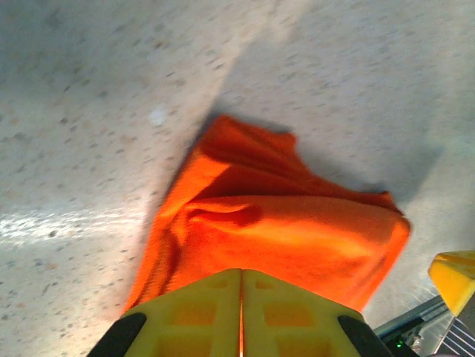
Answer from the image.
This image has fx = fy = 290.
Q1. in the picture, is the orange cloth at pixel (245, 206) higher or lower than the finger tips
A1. The orange cloth at pixel (245, 206) is higher in the picture.

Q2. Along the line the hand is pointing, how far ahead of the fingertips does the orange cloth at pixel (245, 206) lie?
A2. 64 millimetres in the pointing direction.

